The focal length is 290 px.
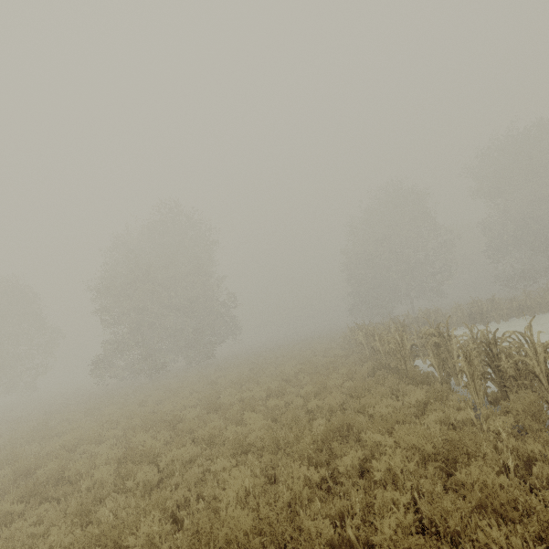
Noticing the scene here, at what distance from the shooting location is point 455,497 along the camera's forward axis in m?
3.60

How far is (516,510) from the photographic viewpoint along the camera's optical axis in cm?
345

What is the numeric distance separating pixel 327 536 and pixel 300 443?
2.28 m

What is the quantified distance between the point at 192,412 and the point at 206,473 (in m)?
4.53

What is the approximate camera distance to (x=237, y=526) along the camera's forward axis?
3477 mm

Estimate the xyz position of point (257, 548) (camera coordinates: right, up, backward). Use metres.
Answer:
(-0.21, -3.21, -3.40)

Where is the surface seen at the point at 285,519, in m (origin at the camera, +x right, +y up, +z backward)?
(0.14, -3.28, -3.89)

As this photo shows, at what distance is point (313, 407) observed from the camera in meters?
8.23

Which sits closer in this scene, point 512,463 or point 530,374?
point 512,463

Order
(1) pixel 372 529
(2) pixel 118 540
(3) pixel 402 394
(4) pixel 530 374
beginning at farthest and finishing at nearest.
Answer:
(3) pixel 402 394
(4) pixel 530 374
(2) pixel 118 540
(1) pixel 372 529

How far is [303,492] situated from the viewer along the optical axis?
4.11 meters

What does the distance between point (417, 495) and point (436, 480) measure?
345mm

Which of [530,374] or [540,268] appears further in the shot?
[540,268]

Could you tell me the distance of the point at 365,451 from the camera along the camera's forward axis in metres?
5.43

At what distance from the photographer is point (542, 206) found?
29.0 meters

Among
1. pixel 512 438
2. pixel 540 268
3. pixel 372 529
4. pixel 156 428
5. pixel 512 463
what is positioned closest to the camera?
pixel 372 529

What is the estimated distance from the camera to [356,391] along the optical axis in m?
8.45

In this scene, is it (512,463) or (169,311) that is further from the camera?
(169,311)

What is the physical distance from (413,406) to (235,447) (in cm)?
440

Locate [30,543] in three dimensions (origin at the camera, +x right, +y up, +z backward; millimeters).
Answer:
(-3976, -4381, -4714)
